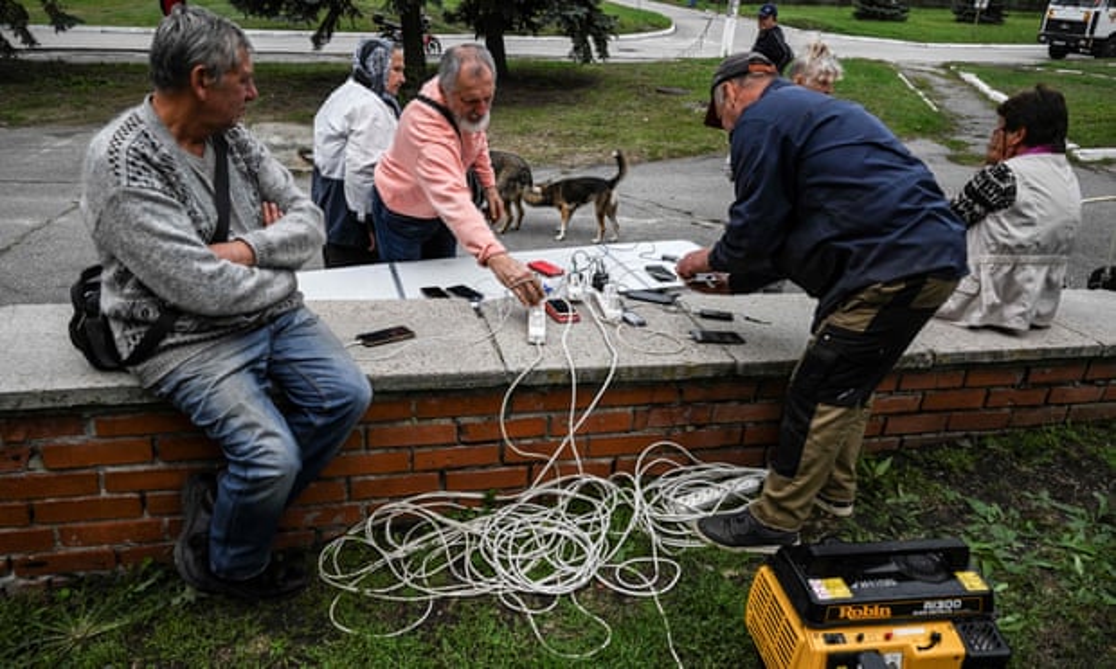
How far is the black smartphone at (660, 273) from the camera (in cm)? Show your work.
Edge pixels: (645, 265), (676, 281)
Physical size across the line of sight ~ 16.5 cm
Size in pixels = sqrt((676 - 645)**2 + (281 - 265)**2) = 35 px
Focal length ~ 800 px
Depth = focal length * physical size / size in pixels = 800 * 16.5 / 35 = 377.1 cm
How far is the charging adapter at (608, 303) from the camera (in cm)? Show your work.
Edge pixels: (604, 284), (621, 322)
Physical size across the line of sight ~ 16.2 cm
Size in pixels = sqrt((621 - 604)**2 + (322 - 284)**2) = 42 px
Depth = focal length * physical size / size in pixels = 800 * 16.2 / 42 = 308.6 cm
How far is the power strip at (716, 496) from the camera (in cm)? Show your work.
Edge pixels: (674, 508), (762, 479)
Physical size across the line of sight ~ 33.7 cm
Size in pixels = sqrt((762 - 674)**2 + (508 - 479)**2) = 93 px
Depth = focal length * physical size / size in pixels = 800 * 33.7 / 93 = 289.9 cm
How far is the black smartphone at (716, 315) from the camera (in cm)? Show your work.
Edge pixels: (697, 313), (734, 317)
Physical size across the line of sight ~ 14.6 cm
Size in pixels = sqrt((734 - 697)**2 + (317 - 313)**2) = 37 px
Depth = focal length * physical size / size in pixels = 800 * 14.6 / 37 = 315.7 cm
